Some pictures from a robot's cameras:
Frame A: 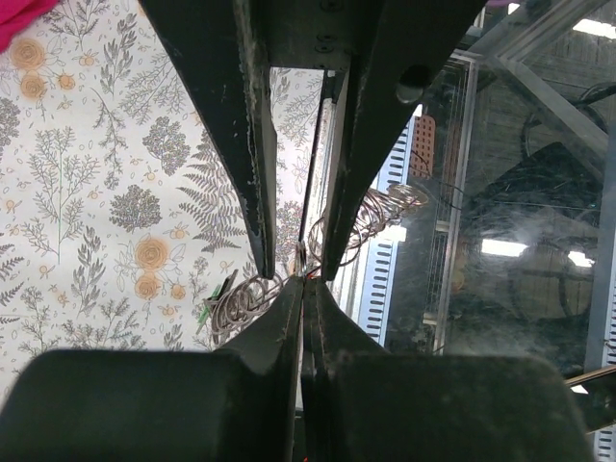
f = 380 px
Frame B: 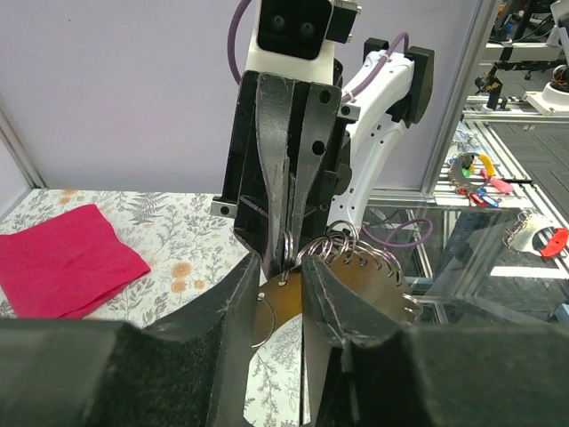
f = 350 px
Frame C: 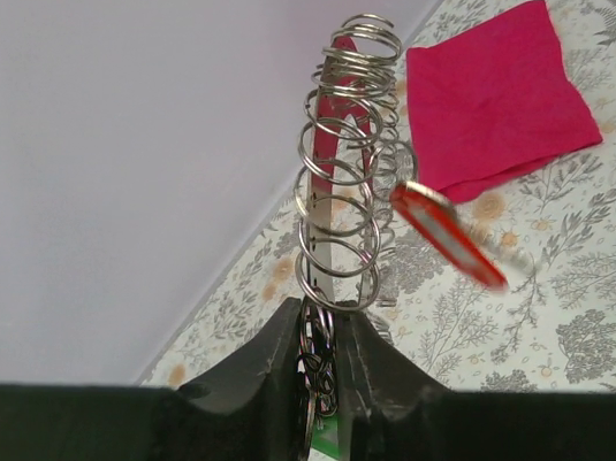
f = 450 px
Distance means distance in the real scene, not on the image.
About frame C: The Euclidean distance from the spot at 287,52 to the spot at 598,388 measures 618 millimeters.
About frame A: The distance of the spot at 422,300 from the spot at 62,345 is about 460 millimeters.
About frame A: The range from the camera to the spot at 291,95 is 498 millimeters.
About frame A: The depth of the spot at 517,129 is 543 millimeters.
